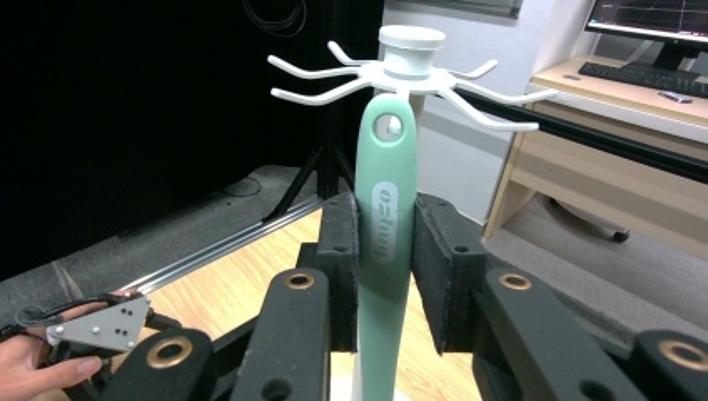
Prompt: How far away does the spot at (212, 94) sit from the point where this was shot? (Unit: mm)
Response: 1404 mm

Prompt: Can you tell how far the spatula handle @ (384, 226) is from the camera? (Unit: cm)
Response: 10.2 cm

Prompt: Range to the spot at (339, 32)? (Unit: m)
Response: 1.340 m

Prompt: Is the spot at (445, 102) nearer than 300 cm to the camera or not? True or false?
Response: True

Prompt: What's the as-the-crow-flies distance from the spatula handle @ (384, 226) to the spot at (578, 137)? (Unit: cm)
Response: 102.8 cm

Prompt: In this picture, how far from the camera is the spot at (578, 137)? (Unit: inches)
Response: 36.9 in

